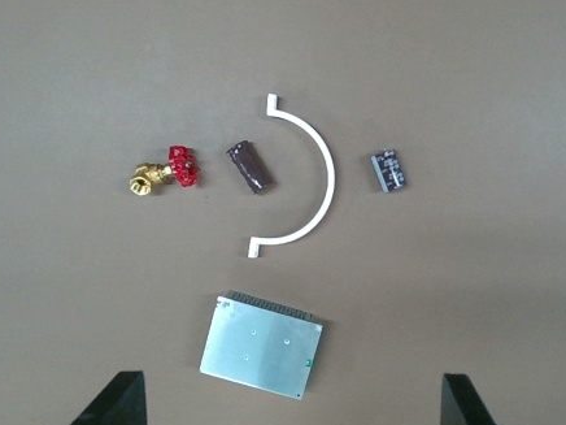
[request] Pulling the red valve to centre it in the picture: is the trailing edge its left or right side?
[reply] left
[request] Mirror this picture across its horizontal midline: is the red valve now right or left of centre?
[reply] left
